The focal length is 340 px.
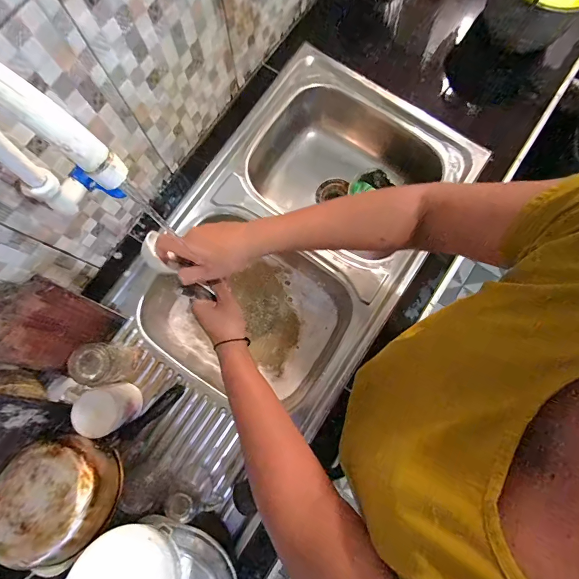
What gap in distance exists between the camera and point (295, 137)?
90.1 cm

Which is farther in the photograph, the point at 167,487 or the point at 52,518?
the point at 167,487

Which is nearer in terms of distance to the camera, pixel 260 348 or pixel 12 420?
pixel 12 420

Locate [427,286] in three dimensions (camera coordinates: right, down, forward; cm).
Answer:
(28.9, -0.6, 71.1)

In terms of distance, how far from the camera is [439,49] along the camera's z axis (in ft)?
2.958

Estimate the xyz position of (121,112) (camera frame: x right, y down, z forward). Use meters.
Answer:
(-0.259, -0.273, 0.523)

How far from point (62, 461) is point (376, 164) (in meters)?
0.919

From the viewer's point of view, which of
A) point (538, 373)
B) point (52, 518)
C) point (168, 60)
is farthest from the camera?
point (168, 60)

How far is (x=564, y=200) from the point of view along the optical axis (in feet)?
0.862

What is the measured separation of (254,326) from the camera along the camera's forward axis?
2.686 feet

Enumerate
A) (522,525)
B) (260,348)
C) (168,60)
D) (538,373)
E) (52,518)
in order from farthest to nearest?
(260,348)
(168,60)
(52,518)
(538,373)
(522,525)

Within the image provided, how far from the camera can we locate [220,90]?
71.9cm

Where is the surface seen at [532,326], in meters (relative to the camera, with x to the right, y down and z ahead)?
(0.176, 0.027, 0.246)

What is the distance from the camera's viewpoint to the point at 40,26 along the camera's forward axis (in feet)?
1.201

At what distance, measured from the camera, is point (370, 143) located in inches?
34.62

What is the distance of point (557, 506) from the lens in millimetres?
185

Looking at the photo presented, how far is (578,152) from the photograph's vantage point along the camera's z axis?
113.2cm

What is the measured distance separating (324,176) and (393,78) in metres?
0.408

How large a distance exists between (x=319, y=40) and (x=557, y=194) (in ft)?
3.151

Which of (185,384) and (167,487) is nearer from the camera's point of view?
(167,487)

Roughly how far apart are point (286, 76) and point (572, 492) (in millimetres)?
859

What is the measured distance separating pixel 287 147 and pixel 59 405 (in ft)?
2.538

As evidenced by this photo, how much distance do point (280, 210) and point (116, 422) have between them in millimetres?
605
